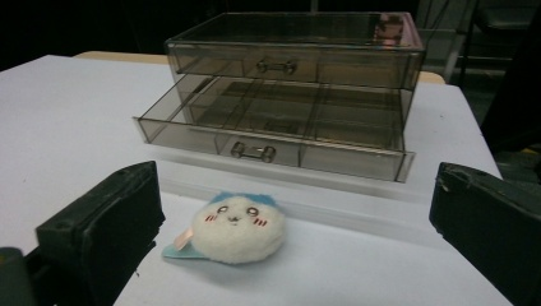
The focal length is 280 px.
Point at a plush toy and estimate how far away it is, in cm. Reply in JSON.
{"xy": [234, 235], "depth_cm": 17.4}
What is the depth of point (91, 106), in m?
0.399
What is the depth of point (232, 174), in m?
0.268
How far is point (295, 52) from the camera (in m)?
0.238
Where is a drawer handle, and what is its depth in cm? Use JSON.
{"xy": [241, 151], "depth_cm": 21.7}
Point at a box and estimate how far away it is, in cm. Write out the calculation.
Pixel: (295, 119)
Opposite edges: (171, 68), (411, 98)
Apparent span = √((411 − 171)² + (98 − 68)²) = 242 px
Real span ≈ 23.1 cm
Distance = focal length × real span ÷ apparent span = 280 × 23.1 ÷ 242 = 26.7 cm
